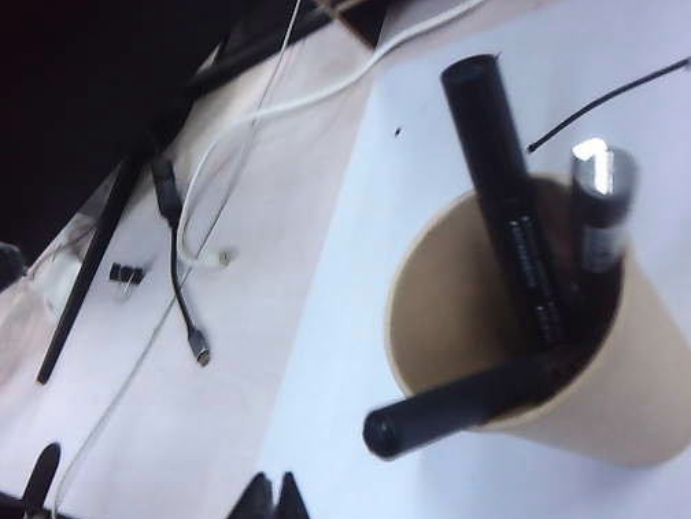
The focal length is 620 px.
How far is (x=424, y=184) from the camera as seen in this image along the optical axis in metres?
0.36

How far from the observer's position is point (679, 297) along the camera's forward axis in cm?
23.2

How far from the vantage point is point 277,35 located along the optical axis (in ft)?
1.89

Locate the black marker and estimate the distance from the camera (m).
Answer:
(503, 172), 0.166 m

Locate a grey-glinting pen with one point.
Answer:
[603, 192]

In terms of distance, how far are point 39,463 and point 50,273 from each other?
0.25 m

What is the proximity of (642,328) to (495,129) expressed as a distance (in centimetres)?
6.1

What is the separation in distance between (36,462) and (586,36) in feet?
1.76

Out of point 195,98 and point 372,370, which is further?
point 195,98

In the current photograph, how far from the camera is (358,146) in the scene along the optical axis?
0.42 m

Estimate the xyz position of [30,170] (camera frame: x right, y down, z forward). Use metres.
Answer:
(-0.295, -0.083, 0.581)

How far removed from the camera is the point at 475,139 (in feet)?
0.54

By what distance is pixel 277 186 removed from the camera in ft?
1.54

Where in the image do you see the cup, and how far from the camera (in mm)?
(638, 378), 160 mm

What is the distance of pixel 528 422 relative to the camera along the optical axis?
0.15 metres

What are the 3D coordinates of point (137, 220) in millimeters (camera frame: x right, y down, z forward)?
(-213, -40, 637)

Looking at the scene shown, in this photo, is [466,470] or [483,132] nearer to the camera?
[483,132]

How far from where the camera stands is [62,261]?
2.331 feet

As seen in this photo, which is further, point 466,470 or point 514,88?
point 514,88

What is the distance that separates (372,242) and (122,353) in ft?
0.89
